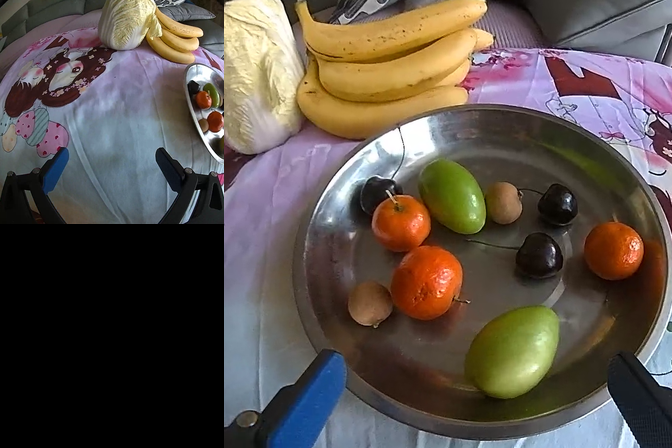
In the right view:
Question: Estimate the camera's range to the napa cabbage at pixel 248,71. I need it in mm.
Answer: 180mm

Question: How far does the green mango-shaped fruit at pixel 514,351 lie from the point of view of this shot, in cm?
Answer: 14cm

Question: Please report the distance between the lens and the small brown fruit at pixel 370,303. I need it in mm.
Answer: 168mm

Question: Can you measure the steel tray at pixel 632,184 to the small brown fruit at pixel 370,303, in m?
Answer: 0.19m

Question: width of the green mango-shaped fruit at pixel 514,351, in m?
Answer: 0.05m

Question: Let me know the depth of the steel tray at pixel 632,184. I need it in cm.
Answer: 20cm

